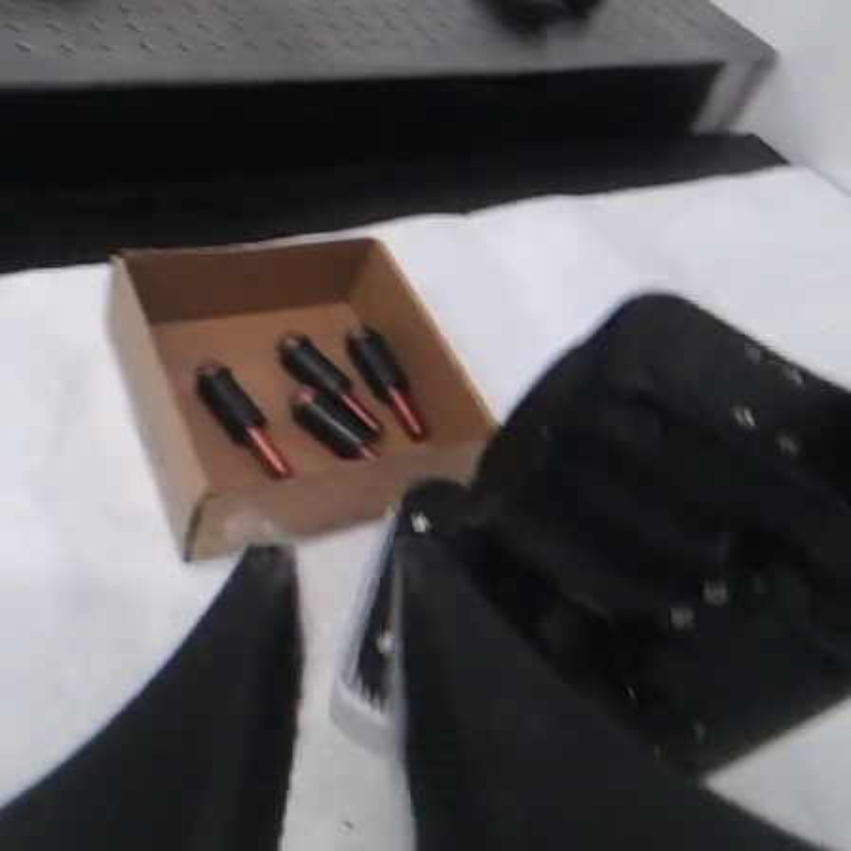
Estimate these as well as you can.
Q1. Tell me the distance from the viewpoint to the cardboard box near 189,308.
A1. About 21.5 inches

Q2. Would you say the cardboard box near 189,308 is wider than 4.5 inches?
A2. Yes

